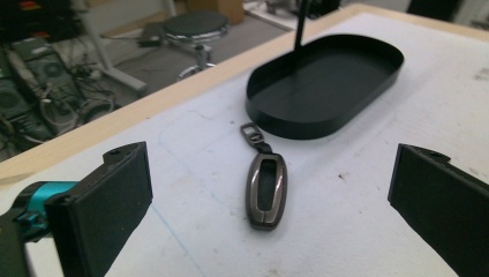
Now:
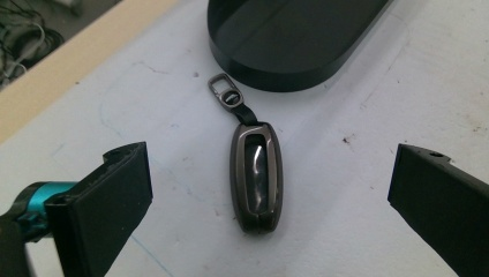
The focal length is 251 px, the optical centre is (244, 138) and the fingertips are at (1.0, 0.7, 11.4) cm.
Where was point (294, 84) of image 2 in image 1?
[305, 132]
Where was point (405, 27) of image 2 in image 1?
[393, 108]
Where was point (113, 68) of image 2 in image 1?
[175, 112]
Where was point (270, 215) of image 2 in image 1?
[273, 215]
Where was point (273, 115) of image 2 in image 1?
[285, 153]
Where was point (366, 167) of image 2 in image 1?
[356, 197]
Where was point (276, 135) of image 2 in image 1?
[285, 163]
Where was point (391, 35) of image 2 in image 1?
[382, 112]
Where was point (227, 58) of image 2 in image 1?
[258, 112]
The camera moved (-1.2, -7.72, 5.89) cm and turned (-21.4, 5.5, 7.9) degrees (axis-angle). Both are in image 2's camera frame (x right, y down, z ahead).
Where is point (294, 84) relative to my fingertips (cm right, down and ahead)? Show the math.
Same point in image 1: (305, 132)
Lens distortion: small
Corrected for the turn = (305, 132) rotated by (21.4, -5.5, -7.9) degrees = (276, 26)
Parallax in y = 26 - 84 = -58 px
Pixels from centre = 26 - 138 = -112 px
Depth = (focal length * move down - pixels from centre * move ahead) / parallax = (251 * (-7.72) - (-112) * 5.89) / (-58) = (-1937.72 - (-659.68)) / (-58) = -1278.04 / (-58) = 22.0 cm
Right of the camera = (x - centre x) * depth / focal length = (294 - 244) * 22.0 / 251 = 4.4 cm
Down from the camera = (y - centre y) * depth / focal length = (84 - 138) * 22.0 / 251 = -4.7 cm
Offset = (right, down, depth) - fingertips = (4.4, -4.7, 22.0) - (1.0, 0.7, 11.4) = (3.4, -5.4, 10.6) cm
Between the fingers? no
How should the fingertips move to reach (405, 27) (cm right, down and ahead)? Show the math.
Same point in image 1: (393, 108)
Lens distortion: small
Corrected for the turn = (393, 108) rotated by (21.4, -5.5, -7.9) degrees = (367, -13)
Parallax in y = -13 - 27 = -40 px
Pixels from centre = -13 - 138 = -151 px
Depth = (focal length * move down - pixels from centre * move ahead) / parallax = (251 * (-7.72) - (-151) * 5.89) / (-40) = (-1937.72 - (-889.39)) / (-40) = -1048.33 / (-40) = 26.2 cm
Right of the camera ≈ 17.0 cm
Down from the camera ≈ -11.8 cm
Offset = (right, down, depth) - fingertips = (17.0, -11.8, 26.2) - (1.0, 0.7, 11.4) = (16.0, -12.5, 14.8) cm
Between the fingers? no
